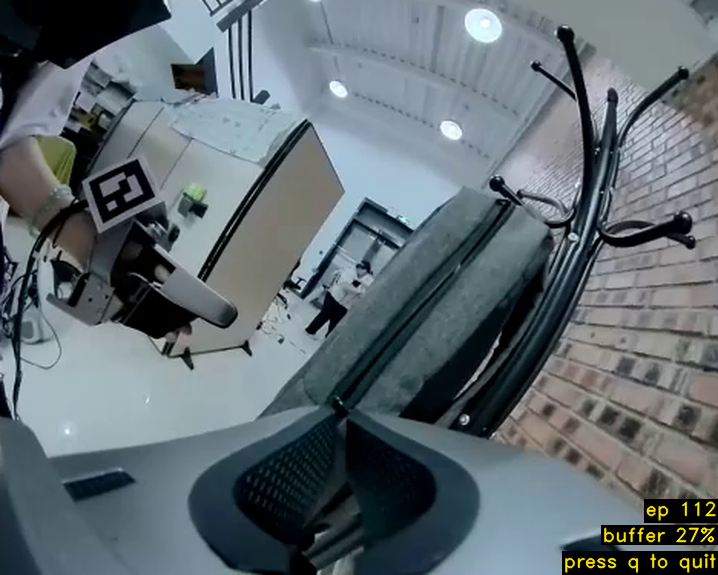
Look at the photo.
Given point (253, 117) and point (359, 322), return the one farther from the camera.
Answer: point (253, 117)
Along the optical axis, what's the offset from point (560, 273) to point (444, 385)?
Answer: -58 mm
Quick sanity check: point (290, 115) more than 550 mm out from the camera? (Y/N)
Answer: Y
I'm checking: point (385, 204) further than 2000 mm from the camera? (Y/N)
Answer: Y
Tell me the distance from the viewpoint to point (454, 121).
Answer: 4403 mm
